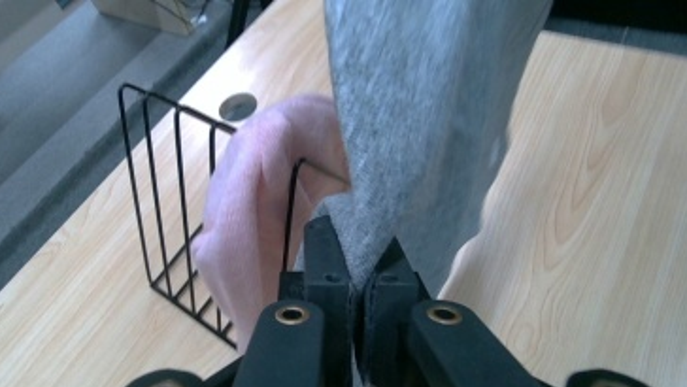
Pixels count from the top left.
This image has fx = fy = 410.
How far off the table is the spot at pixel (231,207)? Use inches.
7.1

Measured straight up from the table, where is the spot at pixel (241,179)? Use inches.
7.5

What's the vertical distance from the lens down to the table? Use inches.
13.7

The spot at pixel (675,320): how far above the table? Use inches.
0.0

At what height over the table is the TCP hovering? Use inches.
9.7

